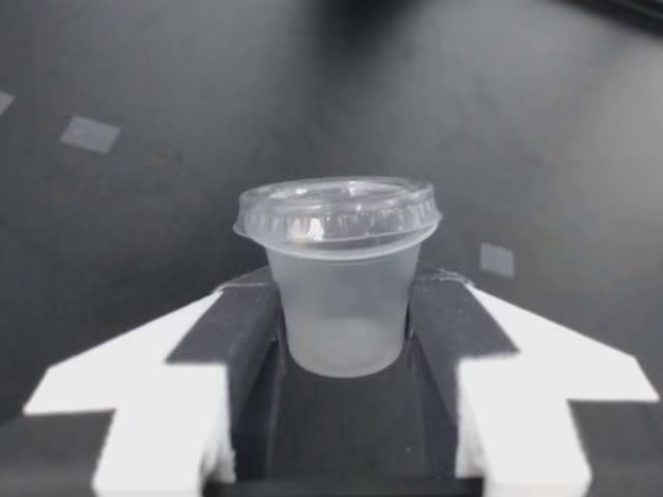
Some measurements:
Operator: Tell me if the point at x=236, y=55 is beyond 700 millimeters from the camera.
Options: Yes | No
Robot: No
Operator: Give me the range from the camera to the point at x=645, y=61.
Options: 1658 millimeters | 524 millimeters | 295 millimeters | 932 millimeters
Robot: 524 millimeters
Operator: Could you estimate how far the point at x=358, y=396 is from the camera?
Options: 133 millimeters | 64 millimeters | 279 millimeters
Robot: 279 millimeters
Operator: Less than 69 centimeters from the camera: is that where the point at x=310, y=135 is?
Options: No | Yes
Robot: Yes
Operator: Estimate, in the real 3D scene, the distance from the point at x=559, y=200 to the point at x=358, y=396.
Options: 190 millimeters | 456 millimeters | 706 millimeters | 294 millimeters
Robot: 190 millimeters
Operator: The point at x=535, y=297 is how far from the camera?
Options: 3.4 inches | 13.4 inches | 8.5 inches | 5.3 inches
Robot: 13.4 inches
